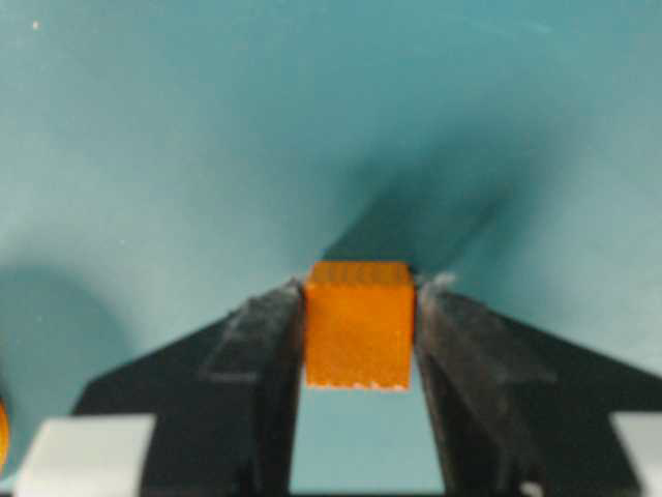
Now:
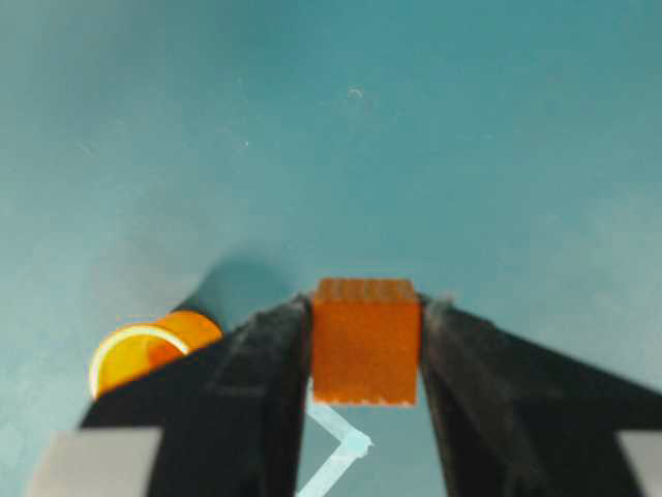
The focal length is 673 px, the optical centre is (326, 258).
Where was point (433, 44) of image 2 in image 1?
out of view
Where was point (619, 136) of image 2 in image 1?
out of view
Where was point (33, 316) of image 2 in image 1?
out of view
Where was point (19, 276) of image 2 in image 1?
out of view
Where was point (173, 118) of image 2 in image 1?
out of view
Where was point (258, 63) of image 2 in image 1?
out of view
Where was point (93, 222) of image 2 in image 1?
out of view
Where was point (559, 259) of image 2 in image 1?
out of view
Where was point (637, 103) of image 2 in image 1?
out of view
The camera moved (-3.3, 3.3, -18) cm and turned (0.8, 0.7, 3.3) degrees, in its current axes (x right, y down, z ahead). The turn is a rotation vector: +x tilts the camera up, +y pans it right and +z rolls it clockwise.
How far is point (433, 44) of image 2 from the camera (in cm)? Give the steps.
Same point in image 1: out of view, so can't triangulate
Depth ~ 28.6 cm
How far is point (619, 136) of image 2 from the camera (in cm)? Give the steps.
Same point in image 1: out of view, so can't triangulate
Depth ~ 28.3 cm
